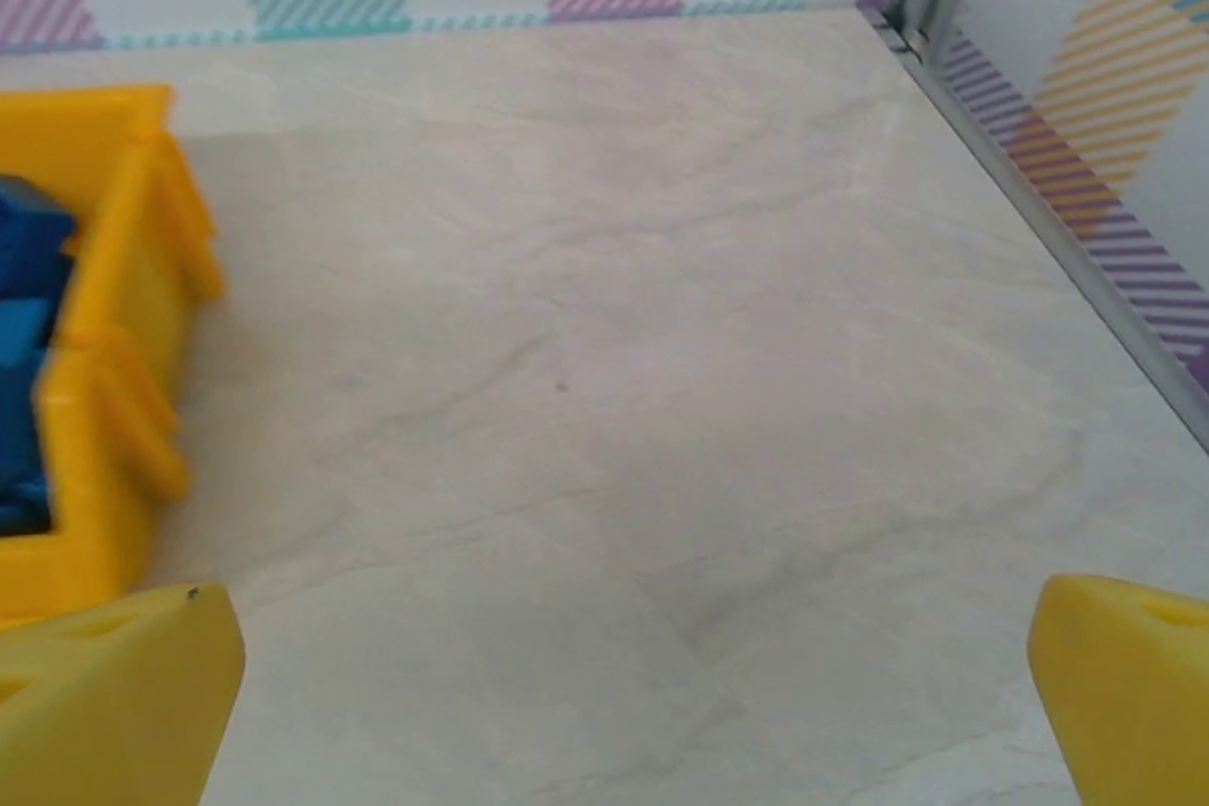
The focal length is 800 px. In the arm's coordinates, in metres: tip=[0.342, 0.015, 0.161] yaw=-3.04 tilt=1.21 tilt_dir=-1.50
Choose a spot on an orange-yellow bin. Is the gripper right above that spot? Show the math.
Orange-yellow bin: pixel (100, 148)
Where the gripper would land: below the picture
Offset right in the picture ≈ -0.186 m
Offset up in the picture ≈ 0.206 m
Picture right, in the arm's axes = (cos(yaw), sin(yaw)) = (cos(-3.04), sin(-3.04)) = (-0.995, -0.101)
Picture up, in the arm's axes = (-sin(yaw), cos(yaw)) = (0.101, -0.995)
Move = offset right * picture right + offset up * picture up = -0.186 * (-0.995, -0.101) + 0.206 * (0.101, -0.995) = (0.206, -0.186) m
Target = tip + move = (0.342, 0.015) + (0.206, -0.186) = (0.548, -0.171) m
Length of the move = sqrt(0.206^2 + (-0.186)^2) = 0.278 m
Lined up (within 0.02 m)? 0.278 >= 0.02, so no
